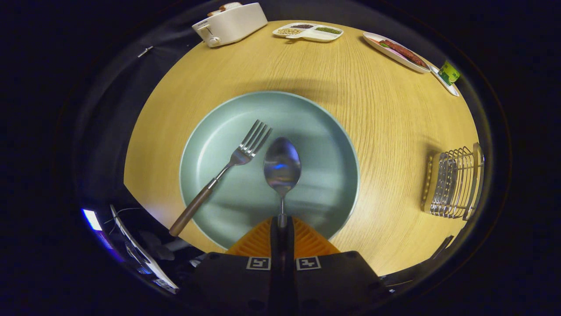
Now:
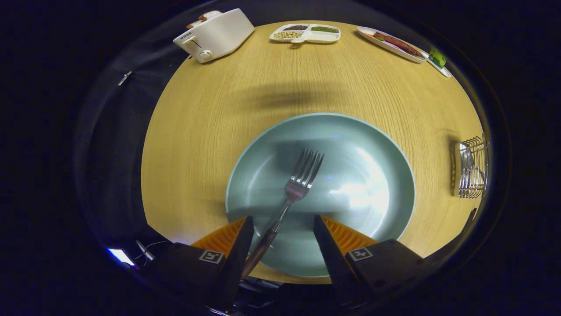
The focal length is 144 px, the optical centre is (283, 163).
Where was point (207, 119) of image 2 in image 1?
[196, 93]
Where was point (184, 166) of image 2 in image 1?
[166, 130]
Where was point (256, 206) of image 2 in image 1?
[206, 167]
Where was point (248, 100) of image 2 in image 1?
[230, 81]
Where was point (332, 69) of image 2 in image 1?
[312, 63]
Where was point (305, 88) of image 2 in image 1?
[279, 76]
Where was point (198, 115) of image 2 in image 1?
[190, 90]
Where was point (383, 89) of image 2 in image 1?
[357, 84]
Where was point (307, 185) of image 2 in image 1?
[252, 154]
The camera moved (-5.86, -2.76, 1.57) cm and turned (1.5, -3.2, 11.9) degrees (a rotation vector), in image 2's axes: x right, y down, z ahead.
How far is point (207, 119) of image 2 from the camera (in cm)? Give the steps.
Same point in image 1: (196, 93)
Lens distortion: too large to triangulate
Depth by eye ≈ 20.6 cm
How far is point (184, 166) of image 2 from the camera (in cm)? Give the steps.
Same point in image 1: (166, 130)
Lens distortion: too large to triangulate
Depth by eye ≈ 20.6 cm
